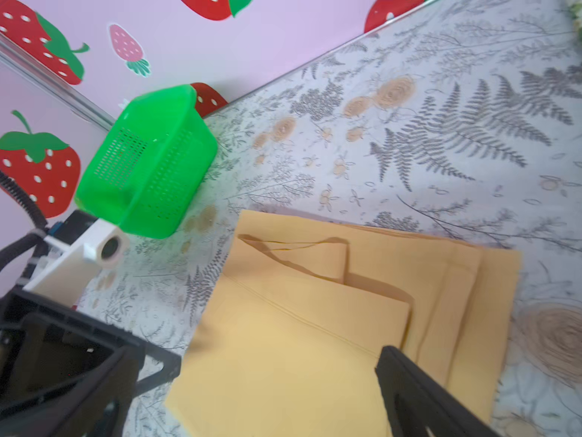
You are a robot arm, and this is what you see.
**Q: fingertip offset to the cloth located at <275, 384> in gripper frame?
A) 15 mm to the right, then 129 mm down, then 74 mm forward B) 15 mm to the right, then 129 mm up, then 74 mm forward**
A

